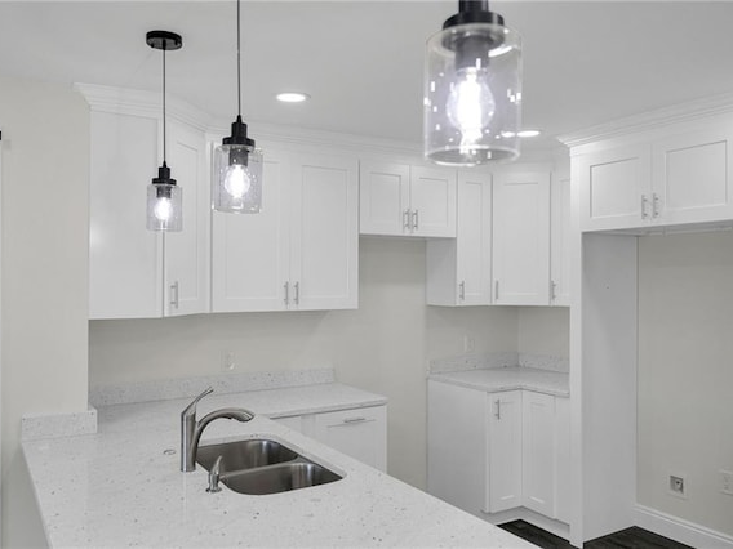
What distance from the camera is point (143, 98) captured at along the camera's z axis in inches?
115

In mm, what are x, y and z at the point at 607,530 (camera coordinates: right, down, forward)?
(1522, 1621, 4035)

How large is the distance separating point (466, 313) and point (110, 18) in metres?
3.41

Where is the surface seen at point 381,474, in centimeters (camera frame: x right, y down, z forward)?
(5, 71, 225)

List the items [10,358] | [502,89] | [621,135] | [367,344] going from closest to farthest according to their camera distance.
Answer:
[502,89]
[10,358]
[621,135]
[367,344]

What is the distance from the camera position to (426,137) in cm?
109

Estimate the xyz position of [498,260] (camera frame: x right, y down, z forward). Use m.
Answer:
(0.94, -0.10, 4.51)

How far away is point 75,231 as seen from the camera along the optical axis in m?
2.81

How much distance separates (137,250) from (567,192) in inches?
111

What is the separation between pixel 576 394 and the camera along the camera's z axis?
3.84 meters

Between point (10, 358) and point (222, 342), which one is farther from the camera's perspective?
point (222, 342)

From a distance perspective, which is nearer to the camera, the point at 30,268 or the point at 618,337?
the point at 30,268

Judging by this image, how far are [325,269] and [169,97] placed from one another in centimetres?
137

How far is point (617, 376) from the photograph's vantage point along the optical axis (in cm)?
409

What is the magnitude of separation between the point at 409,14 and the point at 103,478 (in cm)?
191

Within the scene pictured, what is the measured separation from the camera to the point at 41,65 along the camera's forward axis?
8.41 ft

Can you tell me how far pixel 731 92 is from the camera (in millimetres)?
2992

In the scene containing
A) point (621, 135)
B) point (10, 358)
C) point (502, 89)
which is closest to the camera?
point (502, 89)

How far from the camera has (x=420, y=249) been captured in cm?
466

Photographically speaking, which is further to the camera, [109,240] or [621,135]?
[621,135]

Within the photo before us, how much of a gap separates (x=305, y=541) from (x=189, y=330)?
2.28m

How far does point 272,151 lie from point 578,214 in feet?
6.12

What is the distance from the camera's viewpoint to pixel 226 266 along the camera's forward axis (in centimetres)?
351
